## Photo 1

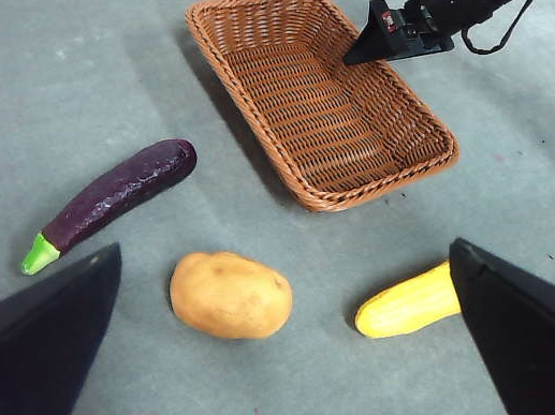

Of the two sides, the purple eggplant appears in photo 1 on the left.
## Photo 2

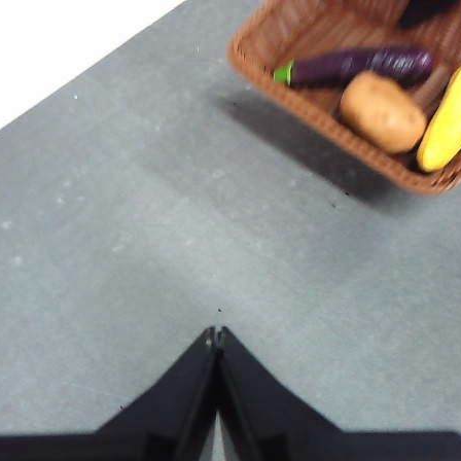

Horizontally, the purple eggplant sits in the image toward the right.
